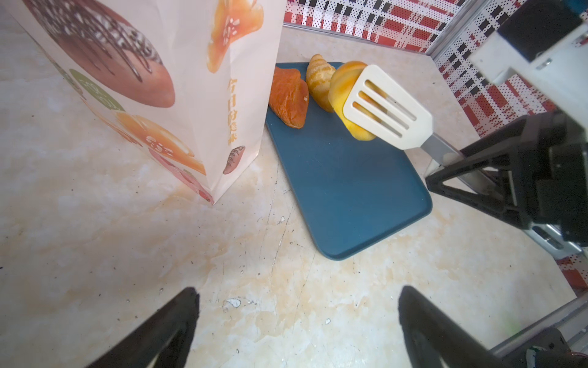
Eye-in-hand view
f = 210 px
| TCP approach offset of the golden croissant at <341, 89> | 0.164m |
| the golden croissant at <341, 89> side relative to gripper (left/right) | right |
